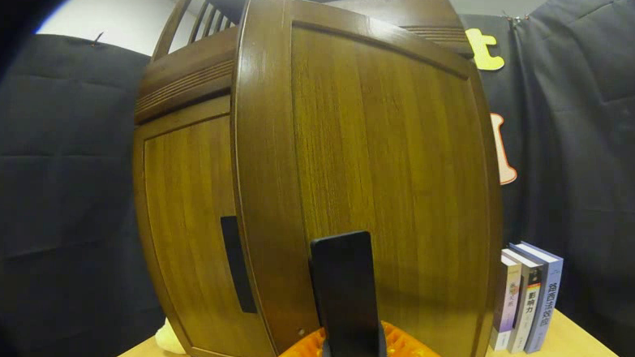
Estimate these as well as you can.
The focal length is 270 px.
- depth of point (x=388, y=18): 0.299 m
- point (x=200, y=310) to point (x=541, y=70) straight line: 1.340 m
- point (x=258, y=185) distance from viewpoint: 0.141 m
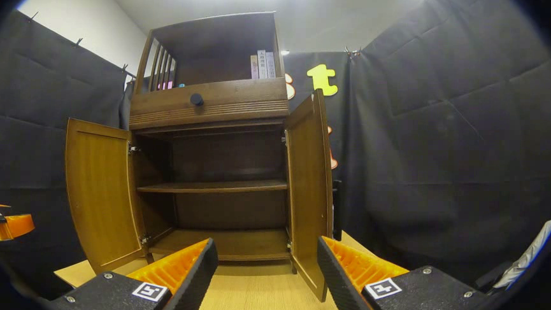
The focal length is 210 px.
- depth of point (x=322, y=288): 0.361 m
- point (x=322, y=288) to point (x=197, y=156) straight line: 0.805 m
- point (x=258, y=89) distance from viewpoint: 0.632 m
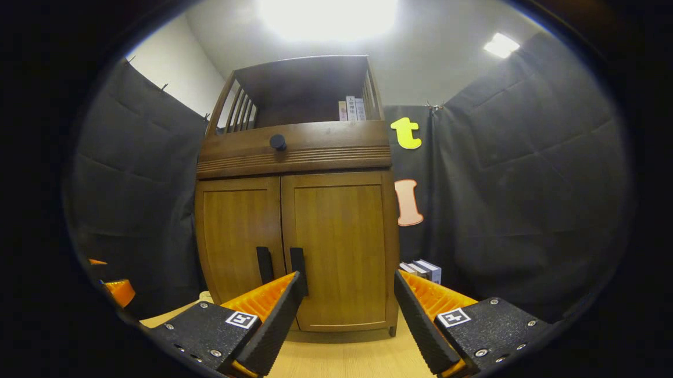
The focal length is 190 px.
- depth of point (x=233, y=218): 0.420 m
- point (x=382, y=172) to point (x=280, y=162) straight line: 0.257 m
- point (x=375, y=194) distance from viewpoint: 0.442 m
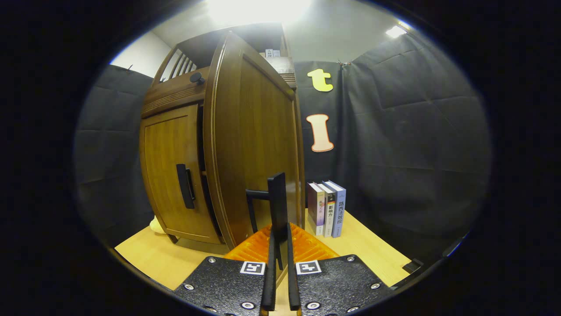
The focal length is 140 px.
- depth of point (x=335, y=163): 1.075 m
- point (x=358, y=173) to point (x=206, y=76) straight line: 1.012 m
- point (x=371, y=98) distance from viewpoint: 0.703 m
